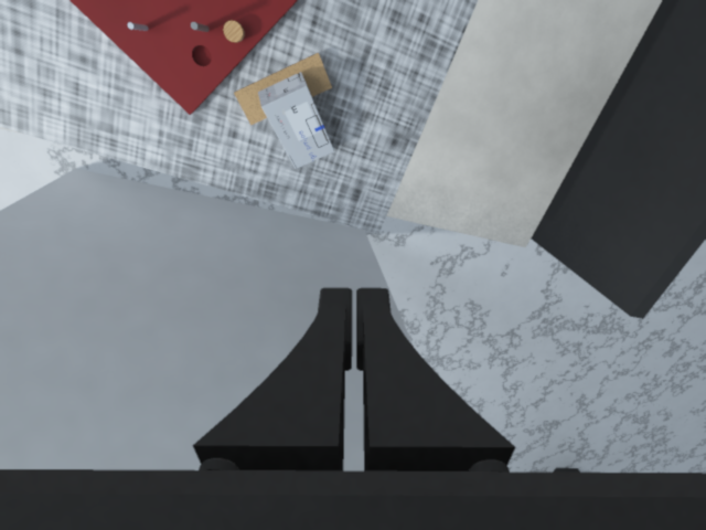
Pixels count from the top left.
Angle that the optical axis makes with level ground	59 deg
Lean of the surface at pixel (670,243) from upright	0 deg
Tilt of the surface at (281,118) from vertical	70 deg
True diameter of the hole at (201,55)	17 mm
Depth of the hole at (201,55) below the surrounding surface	10 mm
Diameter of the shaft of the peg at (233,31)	16 mm
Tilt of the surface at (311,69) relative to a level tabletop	0 deg
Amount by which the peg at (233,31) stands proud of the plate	15 mm
